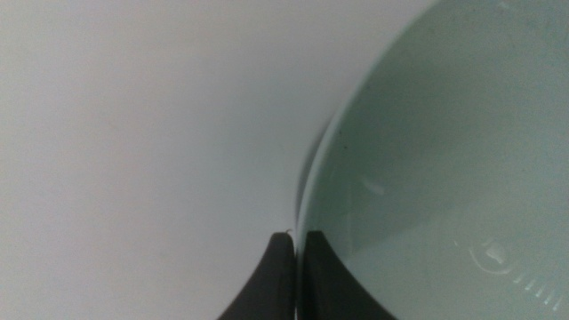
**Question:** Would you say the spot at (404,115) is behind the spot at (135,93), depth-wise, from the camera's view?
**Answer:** no

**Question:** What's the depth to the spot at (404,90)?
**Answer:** ~14.0 centimetres

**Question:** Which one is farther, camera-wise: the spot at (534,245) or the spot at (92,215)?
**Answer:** the spot at (92,215)

